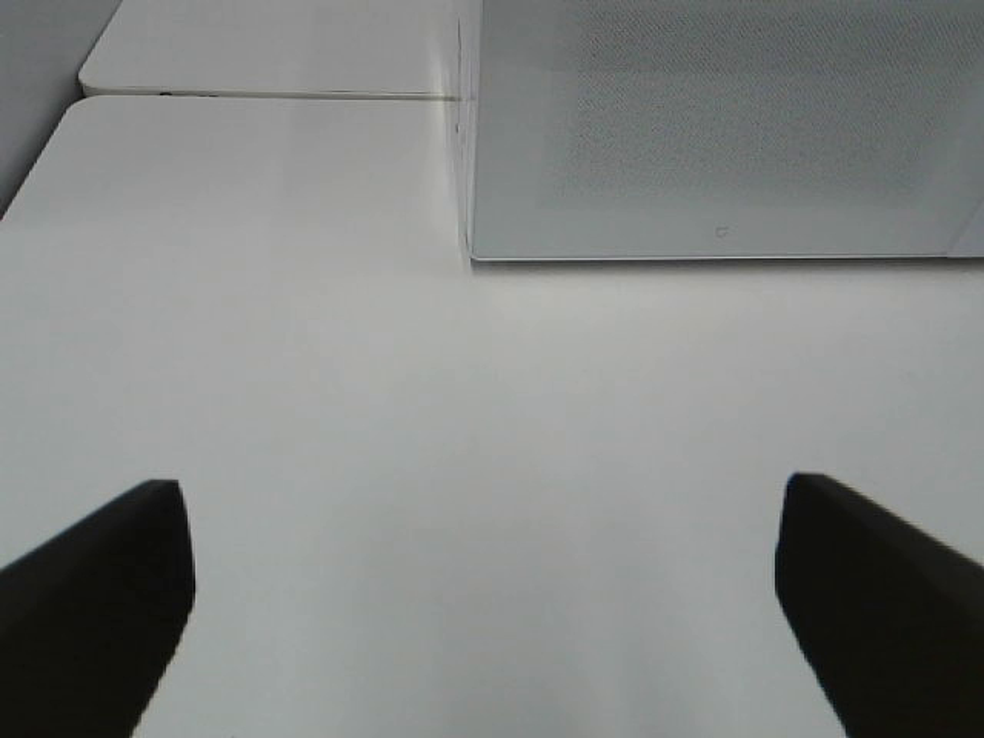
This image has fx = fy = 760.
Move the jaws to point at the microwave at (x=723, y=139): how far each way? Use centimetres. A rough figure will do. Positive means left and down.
[-14, -2]
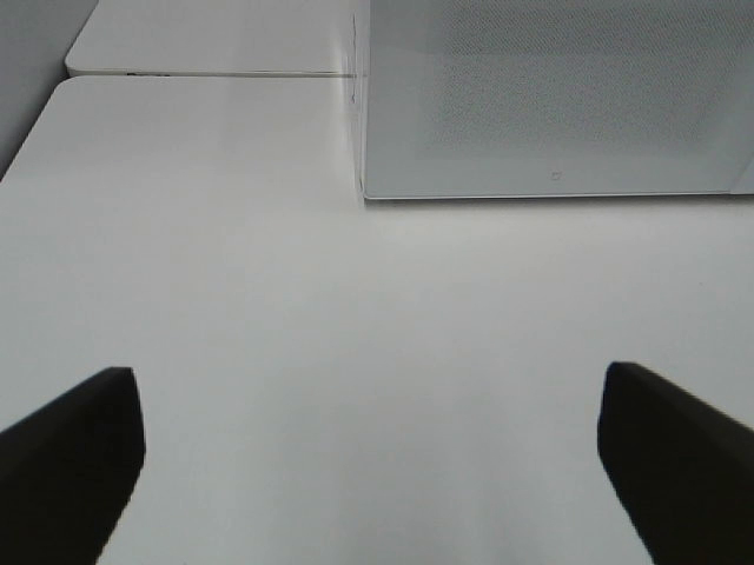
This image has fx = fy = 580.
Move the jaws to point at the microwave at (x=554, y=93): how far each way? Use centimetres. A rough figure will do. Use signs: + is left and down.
[-14, -3]
